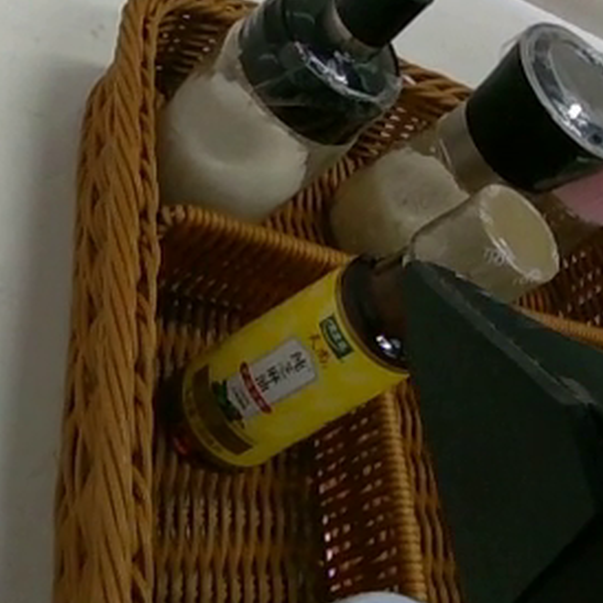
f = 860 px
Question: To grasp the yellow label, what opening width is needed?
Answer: ~0.039 m

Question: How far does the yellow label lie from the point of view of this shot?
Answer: ~0.259 m

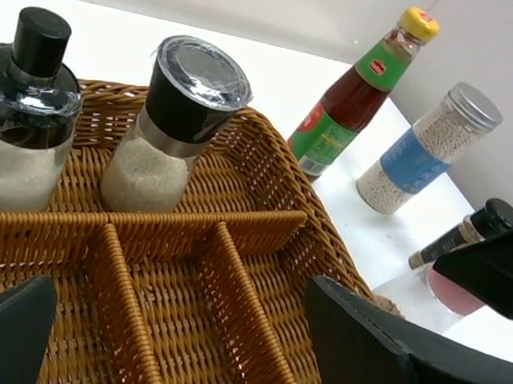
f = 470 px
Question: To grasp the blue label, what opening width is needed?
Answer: ~0.055 m

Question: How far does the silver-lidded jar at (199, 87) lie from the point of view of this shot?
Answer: ~0.268 m

